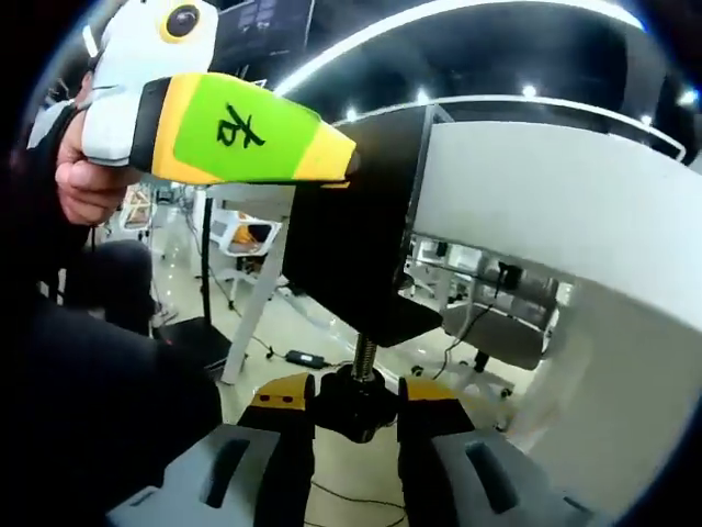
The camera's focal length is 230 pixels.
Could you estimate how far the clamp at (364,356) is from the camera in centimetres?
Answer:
8.6 cm
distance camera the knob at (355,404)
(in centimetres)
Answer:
8.0 cm
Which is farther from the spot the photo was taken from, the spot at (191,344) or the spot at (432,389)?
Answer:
The spot at (191,344)
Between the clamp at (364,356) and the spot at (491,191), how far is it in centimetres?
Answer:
7.5 cm
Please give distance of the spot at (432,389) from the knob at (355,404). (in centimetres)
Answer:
3.2 cm
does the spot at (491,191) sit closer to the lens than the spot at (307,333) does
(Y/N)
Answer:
Y
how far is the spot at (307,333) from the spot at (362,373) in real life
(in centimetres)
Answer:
136.6 cm
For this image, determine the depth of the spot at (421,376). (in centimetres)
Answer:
112.4 cm
